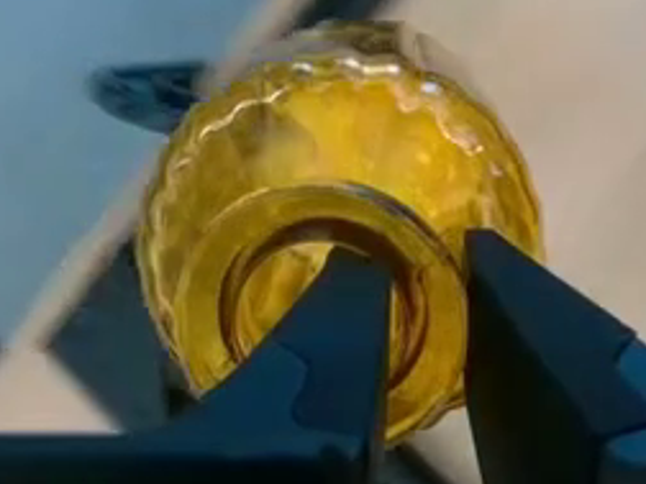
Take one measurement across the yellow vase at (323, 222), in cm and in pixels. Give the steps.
True span ≈ 4.5 cm
Endpoints: (171, 137), (464, 301)
Span in the image = √((464 - 171)² + (301 - 137)²) = 336 px
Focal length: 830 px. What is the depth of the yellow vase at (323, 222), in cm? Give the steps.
Distance = focal length · true span / span in the image = 830 · 4.5 / 336 = 11.1 cm
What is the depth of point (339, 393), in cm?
6.5
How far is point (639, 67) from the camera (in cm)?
27.2
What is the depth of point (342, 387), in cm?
6.6
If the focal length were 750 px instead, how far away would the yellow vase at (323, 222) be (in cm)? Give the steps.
Distance = focal length · true span / span in the image = 750 · 4.5 / 336 = 10.0 cm
